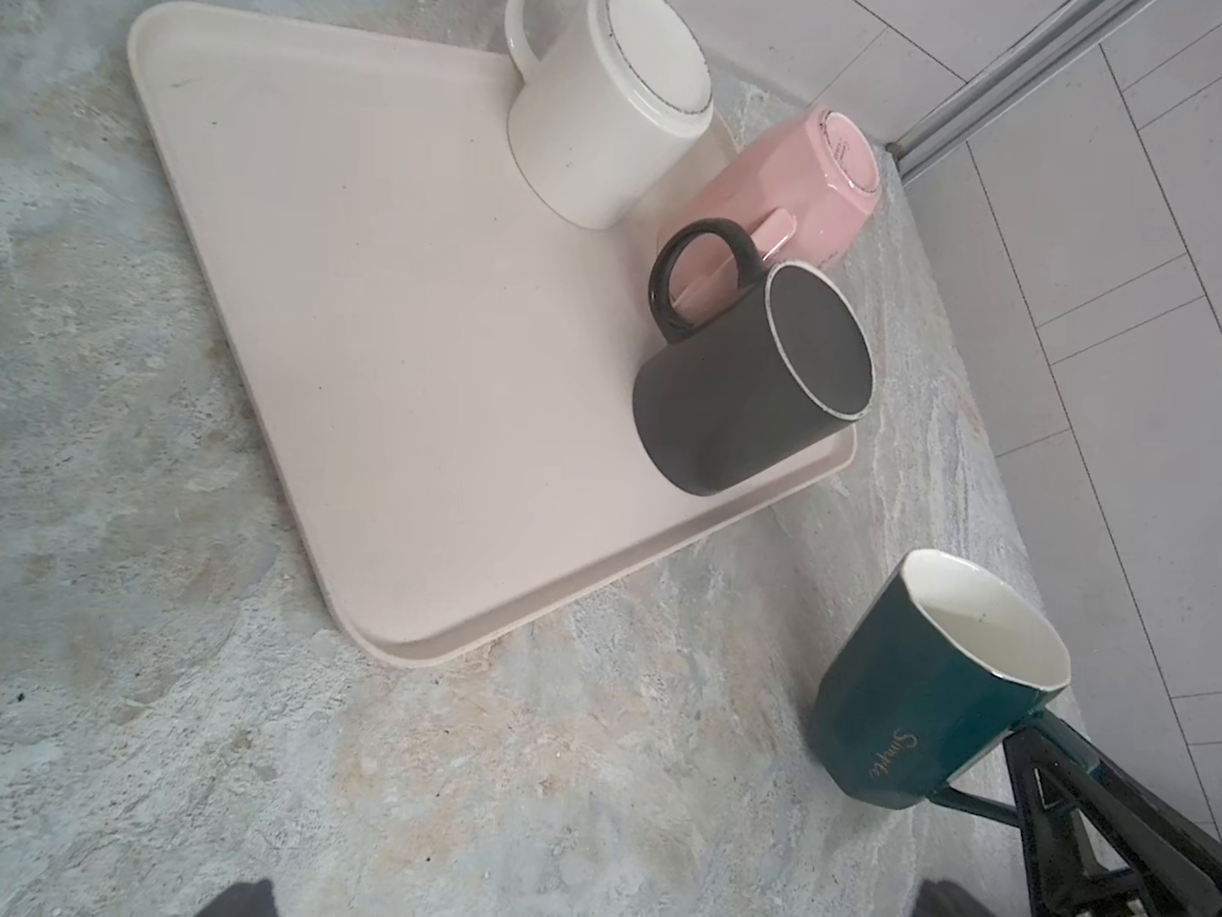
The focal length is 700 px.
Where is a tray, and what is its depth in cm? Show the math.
Pixel: (442, 333)
Edges: (392, 36), (614, 578)
Span in pixels = √((614 − 392)² + (578 − 36)²) = 586 px
Actual span ≈ 27.4 cm
Distance = focal length × actual span ÷ span in pixels = 700 × 27.4 ÷ 586 = 32.7 cm
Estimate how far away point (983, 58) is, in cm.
66.4
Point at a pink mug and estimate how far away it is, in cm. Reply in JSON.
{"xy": [800, 188], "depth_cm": 36.5}
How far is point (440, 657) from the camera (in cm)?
26.5
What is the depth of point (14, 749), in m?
0.200
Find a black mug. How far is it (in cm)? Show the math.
Pixel: (758, 381)
Edges: (633, 397), (836, 288)
Span in pixels = √((836 − 633)² + (397 − 288)²) = 230 px
Actual span ≈ 11.3 cm
Distance = focal length × actual span ÷ span in pixels = 700 × 11.3 ÷ 230 = 34.4 cm
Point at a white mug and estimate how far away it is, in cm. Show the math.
Pixel: (611, 114)
Edges: (517, 97), (711, 93)
Span in pixels = √((711 − 517)² + (97 − 93)²) = 194 px
Actual span ≈ 10.1 cm
Distance = focal length × actual span ÷ span in pixels = 700 × 10.1 ÷ 194 = 36.4 cm
